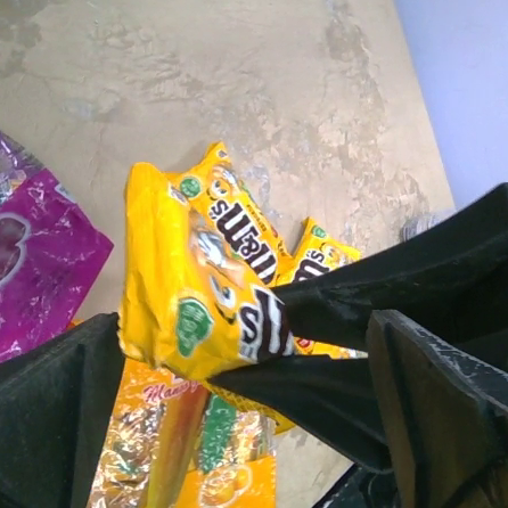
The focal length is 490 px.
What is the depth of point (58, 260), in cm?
24.8
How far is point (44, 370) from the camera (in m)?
0.10
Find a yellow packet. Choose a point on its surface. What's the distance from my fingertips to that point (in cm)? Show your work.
Where the fingertips would meet: at (248, 322), depth ≈ 14.8 cm
Yellow packet: at (214, 189), depth ≈ 36.6 cm
Forward = object depth − fingertip depth = 36.6 − 14.8 = 21.8 cm
Right of the fingertips ≈ -3.6 cm
Down from the fingertips ≈ -6.2 cm
Distance = √(forward² + right² + down²) = √(21.8² + (-3.6)² + (-6.2)²) = 22.9 cm
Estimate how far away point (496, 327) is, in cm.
16.2
